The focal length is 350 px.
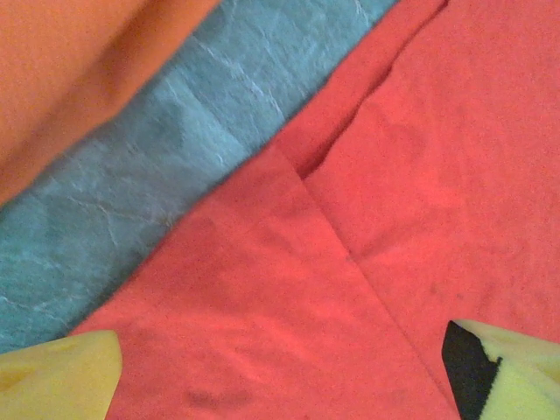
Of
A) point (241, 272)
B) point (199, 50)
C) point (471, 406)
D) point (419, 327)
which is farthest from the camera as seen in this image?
point (419, 327)

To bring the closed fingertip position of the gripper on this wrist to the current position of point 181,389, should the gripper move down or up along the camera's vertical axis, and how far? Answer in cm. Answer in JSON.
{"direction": "down", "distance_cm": 4.6}

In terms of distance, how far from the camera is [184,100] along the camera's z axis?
0.128m

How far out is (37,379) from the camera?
66mm

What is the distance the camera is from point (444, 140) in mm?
175

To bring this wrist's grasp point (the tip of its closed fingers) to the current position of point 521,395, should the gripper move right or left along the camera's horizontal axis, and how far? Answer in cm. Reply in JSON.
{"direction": "right", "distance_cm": 4.6}

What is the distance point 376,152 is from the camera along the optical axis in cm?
16.3

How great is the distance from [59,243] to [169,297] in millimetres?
46

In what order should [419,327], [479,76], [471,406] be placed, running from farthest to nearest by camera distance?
1. [419,327]
2. [479,76]
3. [471,406]

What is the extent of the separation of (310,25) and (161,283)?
0.397 feet

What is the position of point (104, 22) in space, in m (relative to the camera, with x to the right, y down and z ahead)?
(-0.034, -0.037, 0.067)

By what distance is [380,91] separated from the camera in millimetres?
156

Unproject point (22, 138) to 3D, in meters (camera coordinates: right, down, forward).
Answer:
(-0.054, -0.015, 0.073)

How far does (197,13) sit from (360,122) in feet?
0.294

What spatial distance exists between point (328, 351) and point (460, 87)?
5.91 inches

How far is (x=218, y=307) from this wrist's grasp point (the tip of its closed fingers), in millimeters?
64

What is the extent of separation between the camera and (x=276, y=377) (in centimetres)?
17.0

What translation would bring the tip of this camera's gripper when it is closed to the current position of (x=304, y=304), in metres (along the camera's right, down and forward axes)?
(0.013, 0.011, 0.073)

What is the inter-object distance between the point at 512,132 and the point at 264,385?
191 millimetres

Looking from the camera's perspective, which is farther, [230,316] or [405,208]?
[405,208]

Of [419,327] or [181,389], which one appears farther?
[419,327]

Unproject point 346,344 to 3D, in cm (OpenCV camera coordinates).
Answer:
(3.8, 7.0, 18.1)

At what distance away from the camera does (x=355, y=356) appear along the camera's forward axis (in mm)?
185

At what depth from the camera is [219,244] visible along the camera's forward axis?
0.475 feet

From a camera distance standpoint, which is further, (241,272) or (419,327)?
(419,327)

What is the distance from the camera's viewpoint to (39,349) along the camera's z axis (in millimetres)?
79

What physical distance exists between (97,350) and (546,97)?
24.8cm
